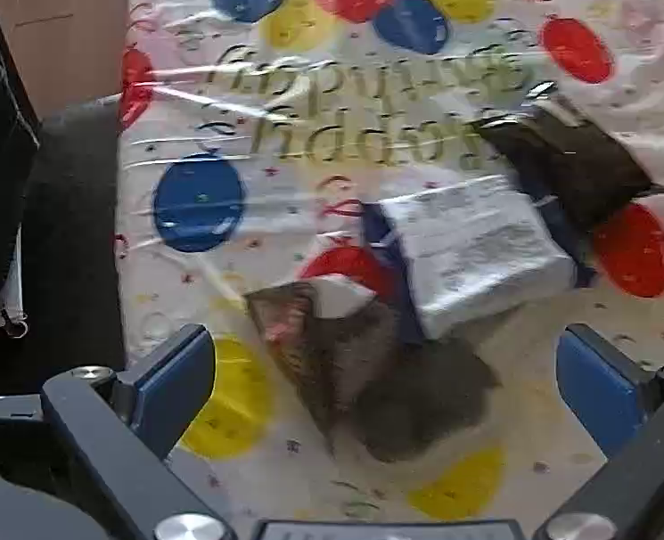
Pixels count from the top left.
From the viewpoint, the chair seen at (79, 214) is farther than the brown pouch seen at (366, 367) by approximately 38 centimetres.
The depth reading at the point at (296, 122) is 29 centimetres.
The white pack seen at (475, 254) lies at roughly 24 centimetres from the camera.
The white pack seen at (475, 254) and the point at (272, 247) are 8 centimetres apart.
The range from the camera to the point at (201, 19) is 31 centimetres.
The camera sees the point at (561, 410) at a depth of 24 centimetres.
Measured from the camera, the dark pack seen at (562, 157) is 26 centimetres away.
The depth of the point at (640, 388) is 10 centimetres.
